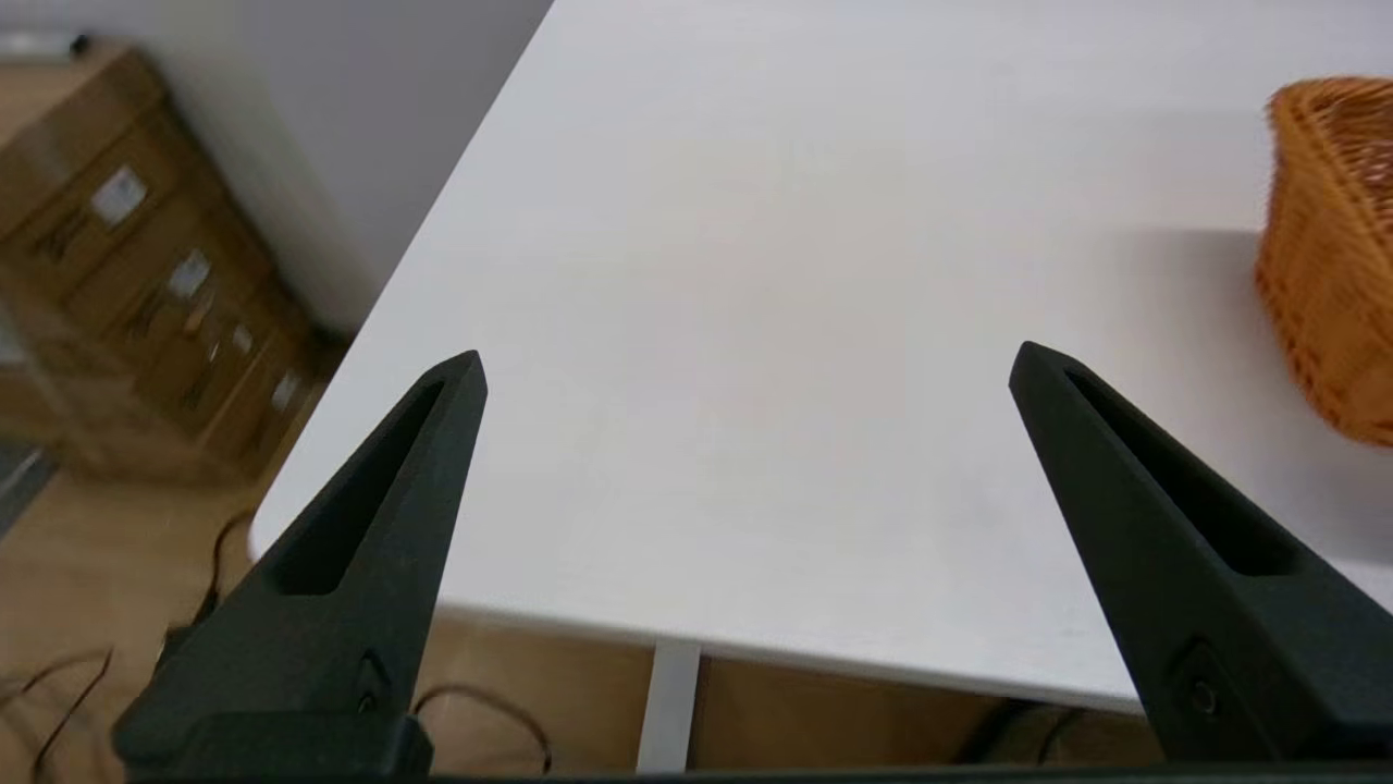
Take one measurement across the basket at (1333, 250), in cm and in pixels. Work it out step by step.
Real size ≈ 17.0 cm
Edge pixels: (1323, 78), (1323, 418)
Apparent size = 418 − 78 = 340 px
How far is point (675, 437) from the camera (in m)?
0.34
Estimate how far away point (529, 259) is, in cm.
41.3
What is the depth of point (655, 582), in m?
0.30
